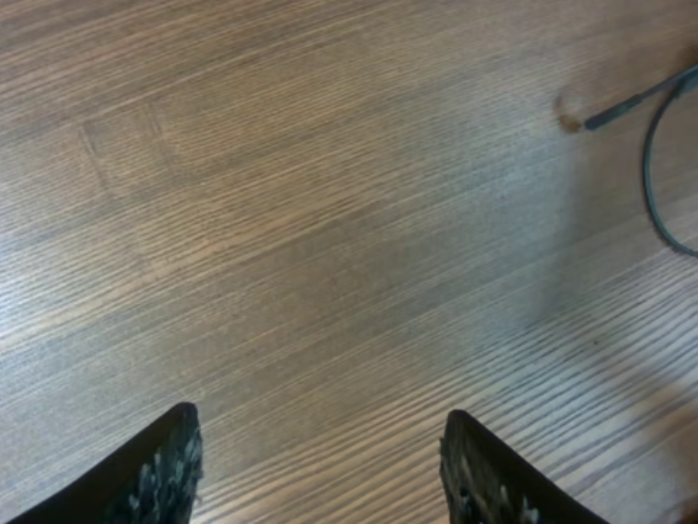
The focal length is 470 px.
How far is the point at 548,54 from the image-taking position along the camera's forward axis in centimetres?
33.3

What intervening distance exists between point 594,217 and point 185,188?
11.30 inches

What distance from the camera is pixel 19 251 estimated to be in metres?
0.244

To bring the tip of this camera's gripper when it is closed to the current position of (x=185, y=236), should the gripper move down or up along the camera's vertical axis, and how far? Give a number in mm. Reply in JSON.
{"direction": "up", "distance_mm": 49}

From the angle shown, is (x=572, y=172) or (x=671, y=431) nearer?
(x=572, y=172)

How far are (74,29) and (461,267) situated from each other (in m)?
0.269

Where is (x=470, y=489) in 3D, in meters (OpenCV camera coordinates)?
(0.020, 0.038, 0.079)

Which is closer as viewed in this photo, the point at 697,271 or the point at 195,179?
the point at 195,179

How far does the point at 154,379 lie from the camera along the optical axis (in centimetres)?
26.9

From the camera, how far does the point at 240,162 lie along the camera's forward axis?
0.275m

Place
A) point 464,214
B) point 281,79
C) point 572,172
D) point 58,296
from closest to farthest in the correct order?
1. point 58,296
2. point 281,79
3. point 464,214
4. point 572,172

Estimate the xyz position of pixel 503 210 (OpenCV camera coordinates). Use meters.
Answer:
(0.106, -0.036, 0.330)

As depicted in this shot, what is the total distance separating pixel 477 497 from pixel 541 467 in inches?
12.84

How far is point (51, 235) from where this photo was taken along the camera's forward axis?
0.248m

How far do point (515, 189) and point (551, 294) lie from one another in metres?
0.081

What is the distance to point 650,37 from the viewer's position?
358 millimetres

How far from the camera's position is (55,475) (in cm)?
25.6

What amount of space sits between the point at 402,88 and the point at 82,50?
0.186 meters

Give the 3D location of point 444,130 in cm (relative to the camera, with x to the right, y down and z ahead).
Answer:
(6.2, -8.6, 31.3)

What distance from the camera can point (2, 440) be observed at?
247mm

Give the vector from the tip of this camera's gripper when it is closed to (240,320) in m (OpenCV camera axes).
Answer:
(-0.060, 0.001, 0.186)

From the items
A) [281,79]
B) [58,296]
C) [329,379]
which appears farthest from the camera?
[329,379]

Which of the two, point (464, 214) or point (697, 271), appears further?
point (697, 271)

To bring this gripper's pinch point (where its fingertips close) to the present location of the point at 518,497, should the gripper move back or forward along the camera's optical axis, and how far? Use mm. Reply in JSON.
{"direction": "back", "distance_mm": 33}

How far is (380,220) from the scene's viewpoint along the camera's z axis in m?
0.303

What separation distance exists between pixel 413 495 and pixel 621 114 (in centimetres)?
31.2

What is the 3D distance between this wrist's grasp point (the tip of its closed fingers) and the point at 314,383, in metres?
0.208
